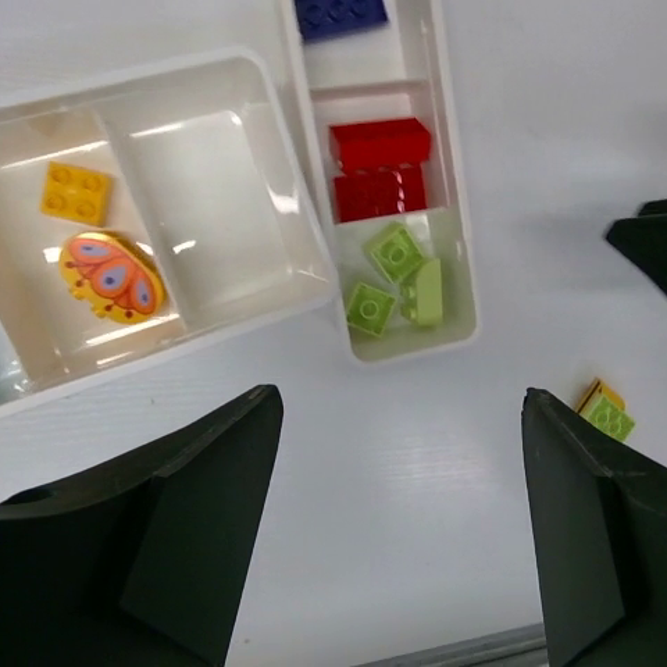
1. Is the lime green brick at column 393, row 250 found to the left or right of the white divided plastic tray at column 189, row 138 in this wrist-cam image? Format: JSON
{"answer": "right"}
2. Are the jaws located right of the yellow brick at column 75, row 191 in this frame? Format: JSON
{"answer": true}
3. As the frame is displayed, does the white divided plastic tray at column 189, row 138 sit down or up from the lime green brick at column 393, row 250? Format: JSON
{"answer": "up"}
